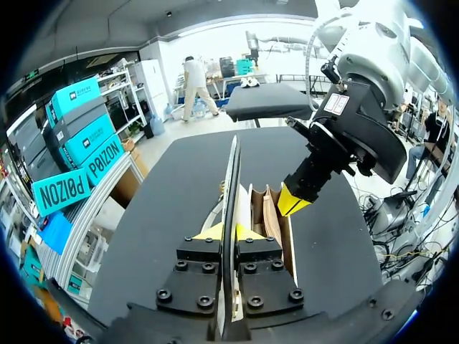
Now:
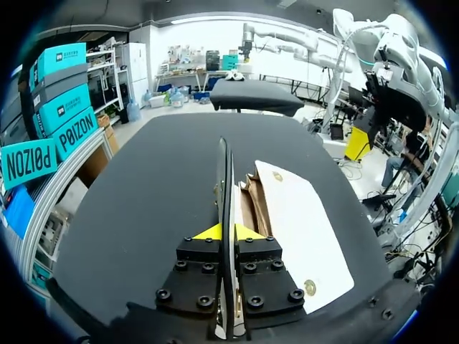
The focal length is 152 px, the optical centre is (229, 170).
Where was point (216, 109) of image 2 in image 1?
[235, 121]
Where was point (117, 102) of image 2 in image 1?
[139, 118]
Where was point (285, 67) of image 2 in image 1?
[298, 64]
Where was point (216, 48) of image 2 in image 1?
[228, 54]
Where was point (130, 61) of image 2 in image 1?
[146, 78]
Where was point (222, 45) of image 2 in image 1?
[233, 50]
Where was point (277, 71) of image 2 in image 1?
[291, 70]
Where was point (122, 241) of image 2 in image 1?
[154, 254]
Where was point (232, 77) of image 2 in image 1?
[247, 84]
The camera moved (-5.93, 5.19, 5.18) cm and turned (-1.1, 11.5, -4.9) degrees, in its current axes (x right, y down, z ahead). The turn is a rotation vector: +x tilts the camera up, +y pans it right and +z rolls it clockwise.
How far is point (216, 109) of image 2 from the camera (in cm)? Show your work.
Same point in image 1: (235, 121)
Lens distortion: small
Without the rotation = (235, 121) rotated by (1.1, -11.5, 4.9) degrees = (209, 117)
Shift in y = 117 - 109 = 8 px, too small to triangulate
Depth by eye ≈ 103.9 cm
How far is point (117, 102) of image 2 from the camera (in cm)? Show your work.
Same point in image 1: (139, 118)
Lens distortion: too large to triangulate
Depth by eye ≈ 252.9 cm
